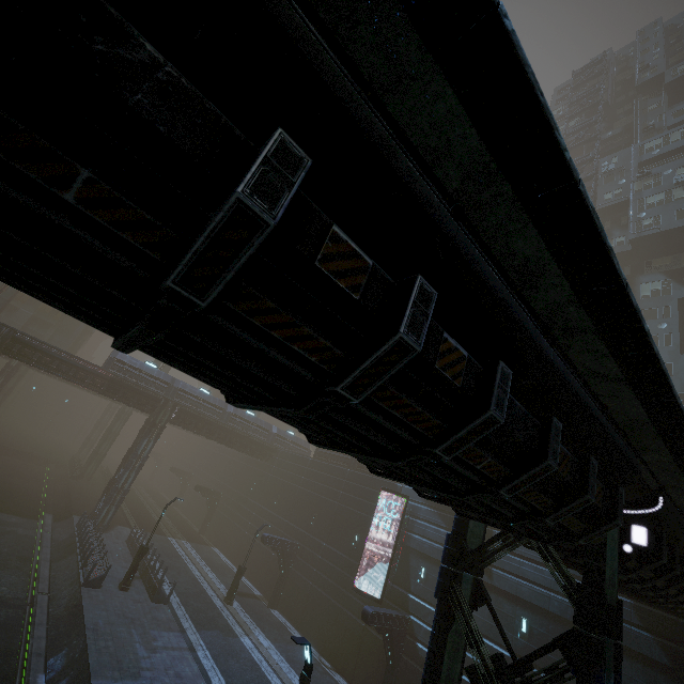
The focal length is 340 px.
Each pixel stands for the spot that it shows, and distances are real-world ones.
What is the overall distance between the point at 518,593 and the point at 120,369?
3319 centimetres

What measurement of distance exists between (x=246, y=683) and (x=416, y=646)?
30.2ft

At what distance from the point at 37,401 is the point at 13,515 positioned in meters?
55.0

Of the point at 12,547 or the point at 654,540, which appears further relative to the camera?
the point at 12,547

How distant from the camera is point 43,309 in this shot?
152ft

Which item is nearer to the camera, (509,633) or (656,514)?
(656,514)

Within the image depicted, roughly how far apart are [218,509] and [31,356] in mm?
26609

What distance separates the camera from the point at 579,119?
54.3 meters

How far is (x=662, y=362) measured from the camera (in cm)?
381

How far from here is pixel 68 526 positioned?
28875mm

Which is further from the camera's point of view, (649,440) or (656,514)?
(656,514)

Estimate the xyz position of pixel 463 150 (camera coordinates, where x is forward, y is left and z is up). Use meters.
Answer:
(2.57, -0.91, 1.44)

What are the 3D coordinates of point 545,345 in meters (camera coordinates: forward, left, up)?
(3.65, -2.17, -0.04)

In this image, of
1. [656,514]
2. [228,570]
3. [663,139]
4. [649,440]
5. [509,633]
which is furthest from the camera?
[663,139]

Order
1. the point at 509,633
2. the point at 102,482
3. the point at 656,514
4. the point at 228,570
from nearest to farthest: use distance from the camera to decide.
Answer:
the point at 656,514 < the point at 509,633 < the point at 228,570 < the point at 102,482

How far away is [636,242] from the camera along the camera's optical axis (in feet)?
114

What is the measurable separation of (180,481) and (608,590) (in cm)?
5637

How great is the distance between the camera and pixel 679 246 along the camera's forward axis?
3366cm

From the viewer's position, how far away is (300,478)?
112 feet

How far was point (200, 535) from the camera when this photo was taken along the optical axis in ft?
133

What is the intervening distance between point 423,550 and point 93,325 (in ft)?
78.8

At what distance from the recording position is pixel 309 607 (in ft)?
84.6

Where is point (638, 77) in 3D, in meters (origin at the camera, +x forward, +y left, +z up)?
(47.69, -41.35, 36.88)
